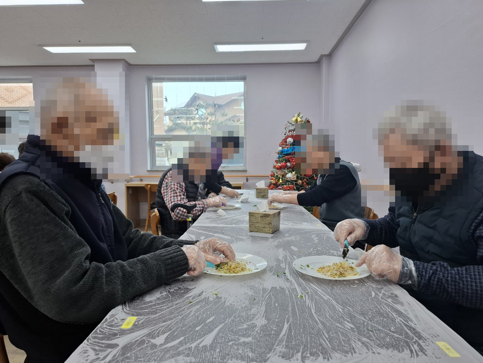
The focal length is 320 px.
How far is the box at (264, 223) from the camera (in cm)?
146.4
